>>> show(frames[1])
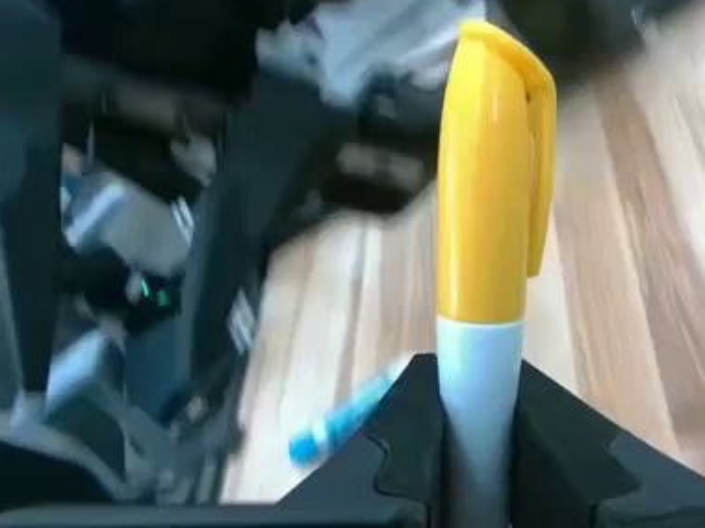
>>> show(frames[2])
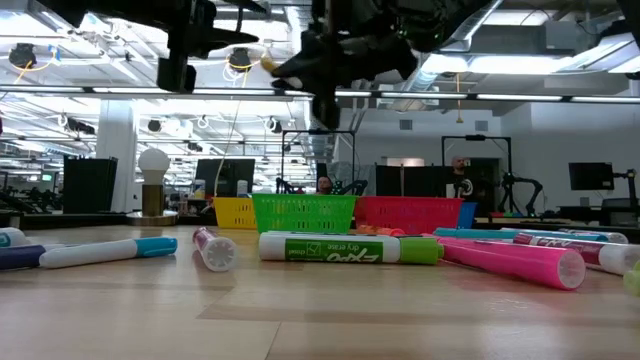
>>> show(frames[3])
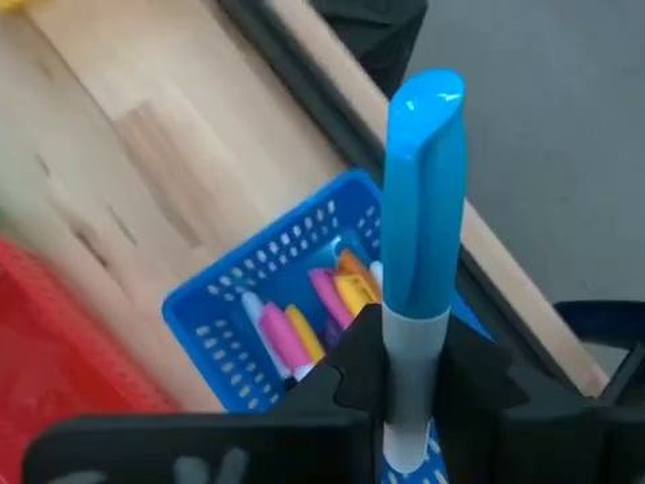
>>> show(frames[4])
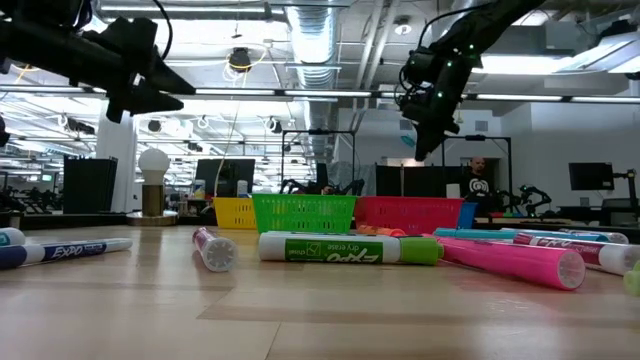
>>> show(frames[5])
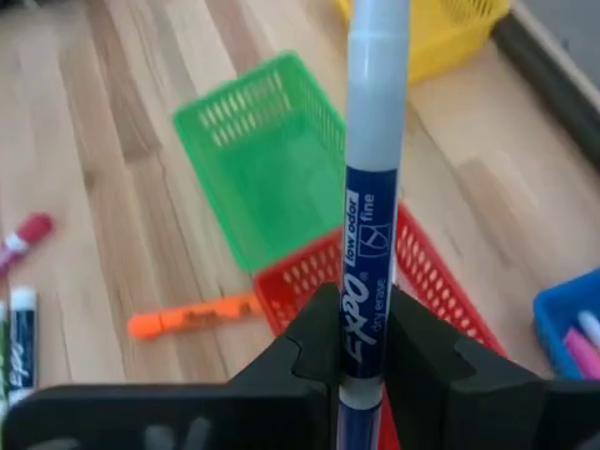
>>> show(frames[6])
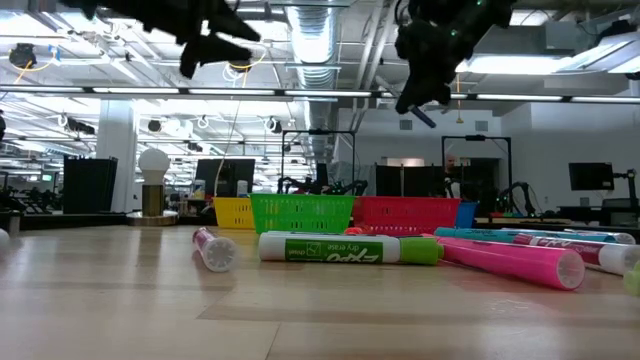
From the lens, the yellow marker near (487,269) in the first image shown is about eight centimetres away.
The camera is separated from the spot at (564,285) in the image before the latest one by twenty-three centimetres.
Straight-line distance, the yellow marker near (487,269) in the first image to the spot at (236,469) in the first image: forty-seven centimetres.
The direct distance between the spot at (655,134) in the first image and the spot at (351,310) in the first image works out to twenty-six centimetres.
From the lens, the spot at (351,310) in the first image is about forty-nine centimetres away.
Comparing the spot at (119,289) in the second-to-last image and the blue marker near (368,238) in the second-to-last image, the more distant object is the spot at (119,289) in the second-to-last image.
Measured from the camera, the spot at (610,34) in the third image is one hundred twenty-one centimetres away.
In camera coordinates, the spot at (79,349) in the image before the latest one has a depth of thirty-four centimetres.
